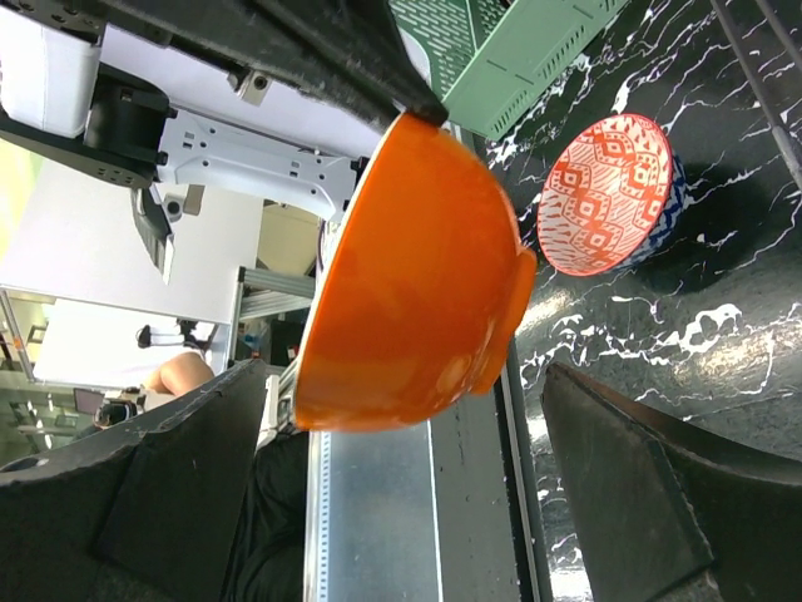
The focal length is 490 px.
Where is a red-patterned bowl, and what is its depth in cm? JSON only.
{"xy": [614, 191], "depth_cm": 38.9}
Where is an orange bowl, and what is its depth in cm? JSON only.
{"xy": [419, 306], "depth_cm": 12.9}
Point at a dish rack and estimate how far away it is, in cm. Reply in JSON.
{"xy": [494, 55], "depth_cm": 47.5}
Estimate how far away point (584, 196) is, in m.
0.40
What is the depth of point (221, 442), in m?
0.11
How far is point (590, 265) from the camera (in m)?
0.37
